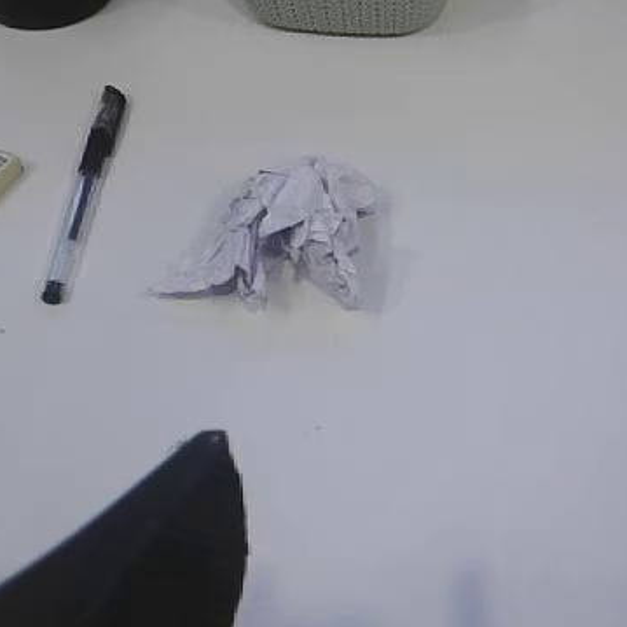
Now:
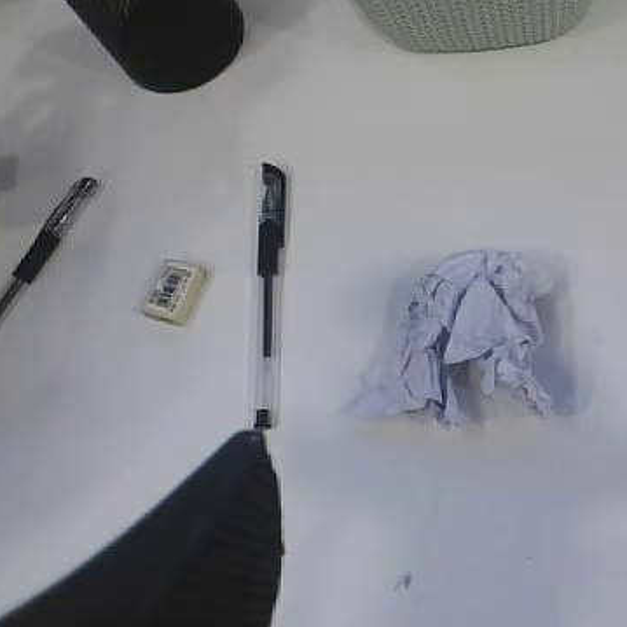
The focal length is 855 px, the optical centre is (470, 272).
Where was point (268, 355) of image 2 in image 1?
[73, 239]
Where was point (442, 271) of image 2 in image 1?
[270, 169]
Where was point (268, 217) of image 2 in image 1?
[101, 126]
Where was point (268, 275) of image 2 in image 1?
[89, 174]
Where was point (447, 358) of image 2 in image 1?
[263, 231]
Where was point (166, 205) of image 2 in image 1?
out of view
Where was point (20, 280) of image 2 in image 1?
out of view
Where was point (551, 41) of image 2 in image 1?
[400, 36]
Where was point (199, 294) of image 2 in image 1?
[11, 184]
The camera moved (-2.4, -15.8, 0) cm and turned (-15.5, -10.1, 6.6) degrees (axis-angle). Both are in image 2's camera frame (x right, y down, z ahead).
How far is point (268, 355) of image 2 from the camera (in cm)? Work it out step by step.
Match in image 1: (73, 239)
Lens distortion: small
With the camera's turn undone = (73, 239) rotated by (15.5, 10.1, -6.6) degrees = (218, 46)
Disparity in y = 46 - 355 = -309 px
Pixels from centre = 46 - 272 = -226 px
Depth = (focal length * move down - pixels from centre * move ahead) / disparity = (855 * (-15.8) - (-226) * 0) / (-309) = (-13509 - 0) / (-309) = -13509 / (-309) = 43.7 cm
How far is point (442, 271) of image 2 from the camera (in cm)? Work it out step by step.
Match in image 1: (270, 169)
Lens distortion: small
With the camera's turn undone = (270, 169) rotated by (15.5, 10.1, -6.6) degrees = (392, -57)
Disparity in y = -57 - 271 = -328 px
Pixels from centre = -57 - 272 = -329 px
Depth = (focal length * move down - pixels from centre * move ahead) / disparity = (855 * (-15.8) - (-329) * 0) / (-328) = (-13509 - 0) / (-328) = -13509 / (-328) = 41.2 cm
